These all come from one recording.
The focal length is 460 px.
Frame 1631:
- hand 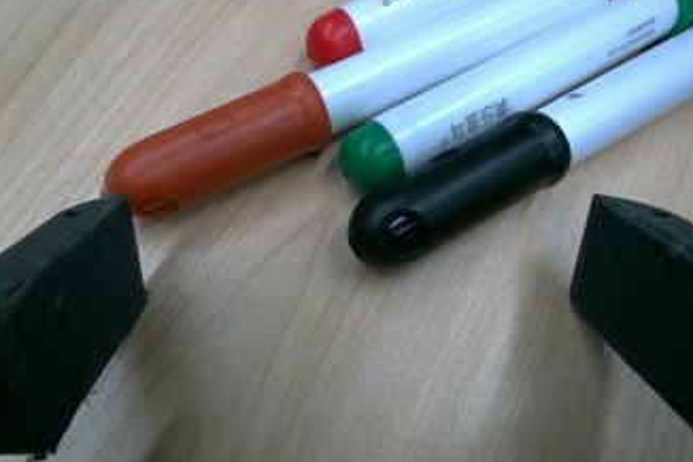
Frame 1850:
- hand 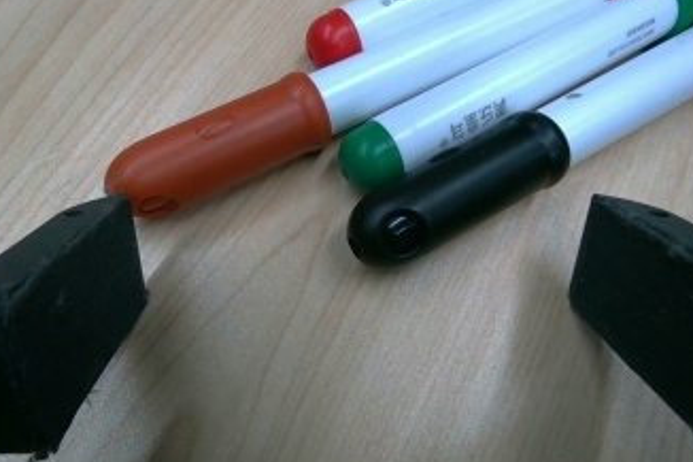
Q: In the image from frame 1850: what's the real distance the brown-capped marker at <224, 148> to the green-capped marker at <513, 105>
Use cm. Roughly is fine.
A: 6 centimetres.
